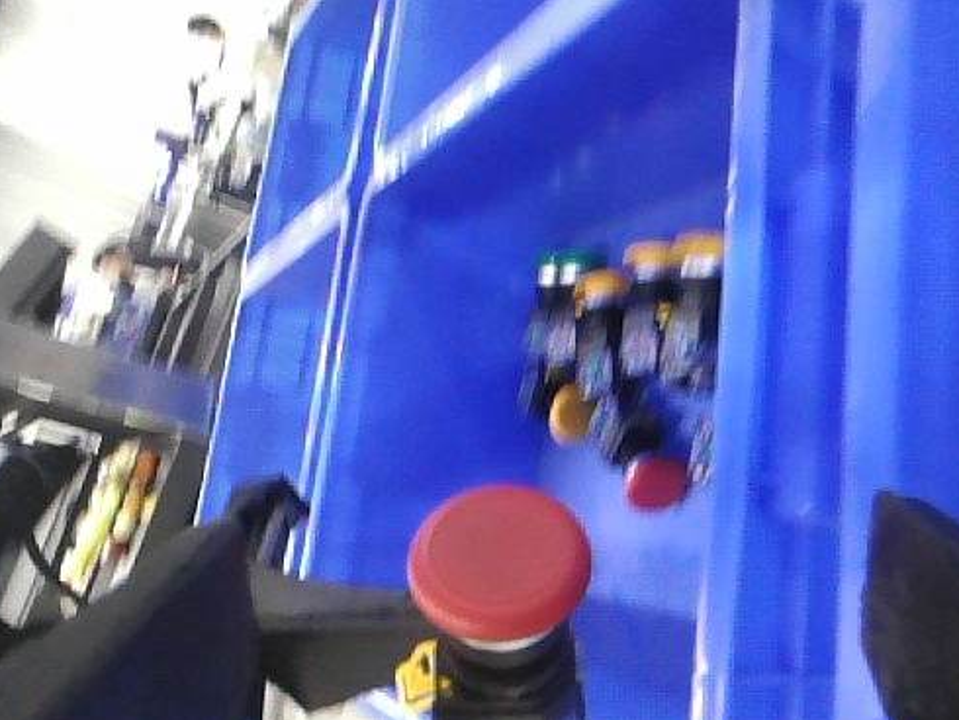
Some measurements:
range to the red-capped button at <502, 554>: 20.0 cm
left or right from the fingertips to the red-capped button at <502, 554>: Left
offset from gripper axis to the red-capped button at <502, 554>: Left: 1.1 cm / down: 4.5 cm
